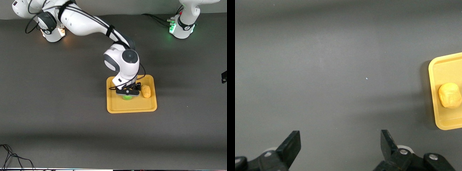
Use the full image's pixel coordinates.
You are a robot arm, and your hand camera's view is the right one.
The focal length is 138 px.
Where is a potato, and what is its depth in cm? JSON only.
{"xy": [450, 95], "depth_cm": 45.4}
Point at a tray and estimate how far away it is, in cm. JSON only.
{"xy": [447, 64], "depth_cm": 48.4}
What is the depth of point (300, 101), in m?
0.524
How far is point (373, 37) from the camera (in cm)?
48.7
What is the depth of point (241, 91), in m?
0.528
